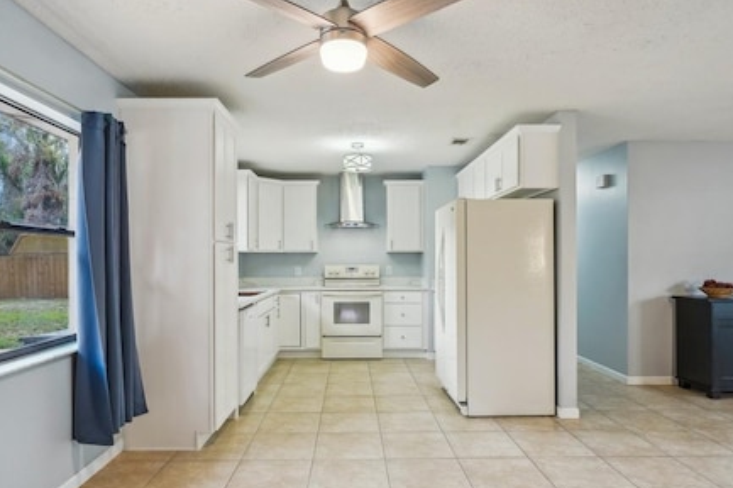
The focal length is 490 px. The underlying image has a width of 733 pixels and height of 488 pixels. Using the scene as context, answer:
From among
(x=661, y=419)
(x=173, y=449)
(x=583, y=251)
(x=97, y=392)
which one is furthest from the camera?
(x=583, y=251)

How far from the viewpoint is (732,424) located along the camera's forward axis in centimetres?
369

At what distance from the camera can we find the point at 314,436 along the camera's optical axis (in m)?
3.46

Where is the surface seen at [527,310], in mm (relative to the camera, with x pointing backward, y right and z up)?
(-3925, 1300, -547)

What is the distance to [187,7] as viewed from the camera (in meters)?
2.35

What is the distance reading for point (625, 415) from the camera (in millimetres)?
3897

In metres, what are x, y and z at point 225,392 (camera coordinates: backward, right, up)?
(-3.52, -1.03, -1.09)

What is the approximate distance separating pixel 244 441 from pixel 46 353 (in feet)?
4.73

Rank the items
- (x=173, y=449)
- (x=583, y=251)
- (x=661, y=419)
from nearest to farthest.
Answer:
(x=173, y=449), (x=661, y=419), (x=583, y=251)

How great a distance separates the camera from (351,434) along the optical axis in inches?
137

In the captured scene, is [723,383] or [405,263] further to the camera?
[405,263]

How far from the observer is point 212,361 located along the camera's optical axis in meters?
3.24

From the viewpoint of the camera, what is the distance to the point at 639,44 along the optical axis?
2756 millimetres

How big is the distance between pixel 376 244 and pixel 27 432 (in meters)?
4.86

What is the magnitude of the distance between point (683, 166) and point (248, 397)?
15.9 ft

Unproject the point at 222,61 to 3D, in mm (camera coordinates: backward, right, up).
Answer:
(-2970, -865, 1087)

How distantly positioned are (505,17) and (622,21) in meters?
0.60

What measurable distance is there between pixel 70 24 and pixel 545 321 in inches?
145

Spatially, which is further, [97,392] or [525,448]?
[525,448]

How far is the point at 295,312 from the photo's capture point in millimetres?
6190

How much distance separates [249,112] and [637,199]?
12.7 ft

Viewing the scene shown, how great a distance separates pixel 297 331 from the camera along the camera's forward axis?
618 centimetres
